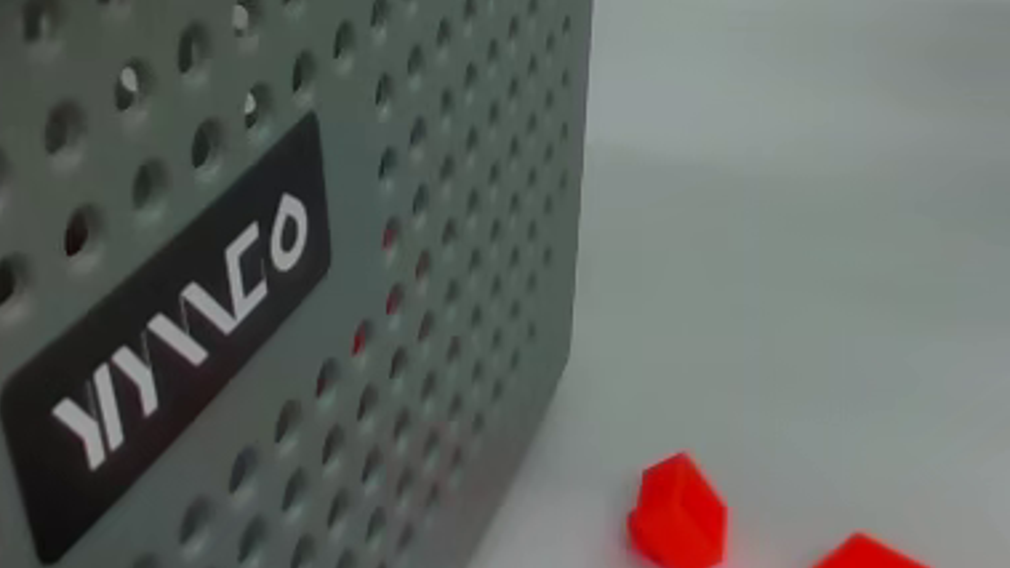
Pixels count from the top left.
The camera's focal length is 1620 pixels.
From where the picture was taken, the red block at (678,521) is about 29 centimetres away.
